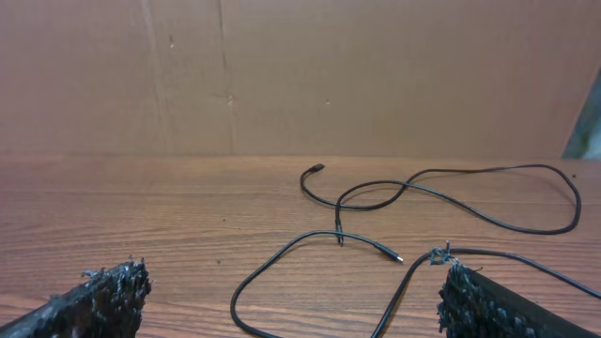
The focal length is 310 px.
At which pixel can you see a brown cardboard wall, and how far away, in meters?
(282,75), 0.576 meters

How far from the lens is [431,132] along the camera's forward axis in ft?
1.975

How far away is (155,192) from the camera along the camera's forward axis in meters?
0.509

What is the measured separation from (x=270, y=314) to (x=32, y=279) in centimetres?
27.7

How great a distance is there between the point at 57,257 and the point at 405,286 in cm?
41.2

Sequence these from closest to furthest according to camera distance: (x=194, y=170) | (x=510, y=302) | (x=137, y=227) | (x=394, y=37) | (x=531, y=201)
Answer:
(x=510, y=302)
(x=137, y=227)
(x=531, y=201)
(x=394, y=37)
(x=194, y=170)

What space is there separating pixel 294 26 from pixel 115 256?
1.483ft

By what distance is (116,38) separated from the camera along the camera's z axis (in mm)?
567

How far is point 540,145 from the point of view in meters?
0.597

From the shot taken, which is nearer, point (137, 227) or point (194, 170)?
point (137, 227)

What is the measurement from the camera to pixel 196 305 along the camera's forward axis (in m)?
0.304

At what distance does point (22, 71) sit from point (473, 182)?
34.95 inches

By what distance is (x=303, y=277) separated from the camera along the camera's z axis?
1.105 ft

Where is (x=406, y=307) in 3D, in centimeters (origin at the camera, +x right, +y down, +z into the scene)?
(10.6, 13.7, 29.7)

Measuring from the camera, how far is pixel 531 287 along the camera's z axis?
31.6 cm

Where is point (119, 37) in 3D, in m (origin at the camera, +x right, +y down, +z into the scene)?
(-0.333, -0.244, 0.565)

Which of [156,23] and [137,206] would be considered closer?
[137,206]

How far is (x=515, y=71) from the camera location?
1.783ft
